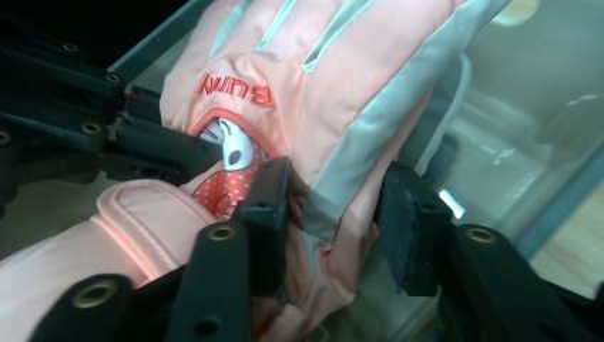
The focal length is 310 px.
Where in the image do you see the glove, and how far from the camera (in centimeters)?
(342,193), 8.9 centimeters

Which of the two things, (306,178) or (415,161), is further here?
(415,161)

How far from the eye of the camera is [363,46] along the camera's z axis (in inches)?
3.14

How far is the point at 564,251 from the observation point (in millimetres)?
146

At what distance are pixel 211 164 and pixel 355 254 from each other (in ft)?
0.18

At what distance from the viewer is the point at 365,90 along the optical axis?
0.08m

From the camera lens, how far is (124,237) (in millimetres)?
79

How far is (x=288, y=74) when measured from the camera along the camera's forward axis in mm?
101

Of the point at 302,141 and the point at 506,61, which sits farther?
the point at 506,61

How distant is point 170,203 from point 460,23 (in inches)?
3.46

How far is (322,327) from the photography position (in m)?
0.16

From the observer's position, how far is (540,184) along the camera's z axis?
0.529 ft

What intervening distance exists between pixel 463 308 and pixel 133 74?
0.19m

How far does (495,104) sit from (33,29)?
9.13 inches

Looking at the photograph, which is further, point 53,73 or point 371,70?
point 53,73

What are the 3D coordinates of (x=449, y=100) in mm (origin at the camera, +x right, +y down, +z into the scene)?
(49, -23, 101)

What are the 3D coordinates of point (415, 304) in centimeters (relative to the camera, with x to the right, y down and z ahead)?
(5.6, 6.6, 15.2)

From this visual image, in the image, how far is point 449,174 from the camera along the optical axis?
0.578 feet
